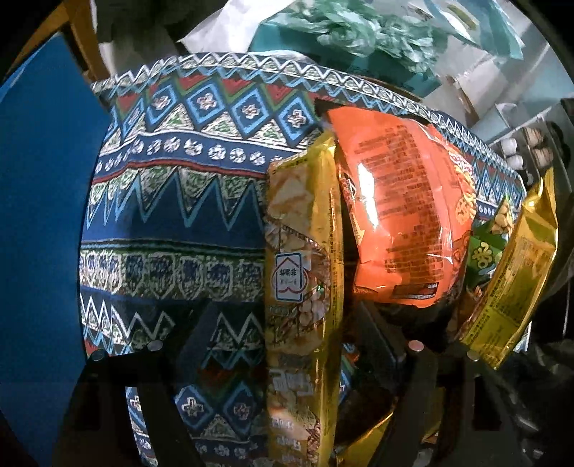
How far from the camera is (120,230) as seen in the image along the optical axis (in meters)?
0.105

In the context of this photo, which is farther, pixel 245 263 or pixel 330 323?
pixel 245 263

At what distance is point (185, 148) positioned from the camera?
0.121 metres

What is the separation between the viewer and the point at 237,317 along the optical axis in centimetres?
12.3

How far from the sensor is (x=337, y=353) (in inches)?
3.76

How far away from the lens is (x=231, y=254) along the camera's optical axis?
128 millimetres

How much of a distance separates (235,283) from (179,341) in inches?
2.23

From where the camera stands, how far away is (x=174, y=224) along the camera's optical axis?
0.379 feet

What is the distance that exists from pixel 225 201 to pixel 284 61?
0.451 feet

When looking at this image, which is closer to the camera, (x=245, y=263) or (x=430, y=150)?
(x=430, y=150)

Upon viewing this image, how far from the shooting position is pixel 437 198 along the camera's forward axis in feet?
0.288

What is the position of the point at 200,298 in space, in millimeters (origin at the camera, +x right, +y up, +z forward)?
(-49, -32, 116)

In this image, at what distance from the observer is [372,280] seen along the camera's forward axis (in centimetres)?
10.4

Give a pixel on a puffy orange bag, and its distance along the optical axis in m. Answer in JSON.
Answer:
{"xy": [405, 223], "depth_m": 0.097}

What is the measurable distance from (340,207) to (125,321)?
13.6 centimetres

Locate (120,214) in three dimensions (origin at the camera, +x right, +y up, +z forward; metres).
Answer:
(-0.100, 0.017, 0.105)

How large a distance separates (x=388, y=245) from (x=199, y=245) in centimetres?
10.4

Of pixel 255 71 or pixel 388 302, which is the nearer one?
pixel 388 302
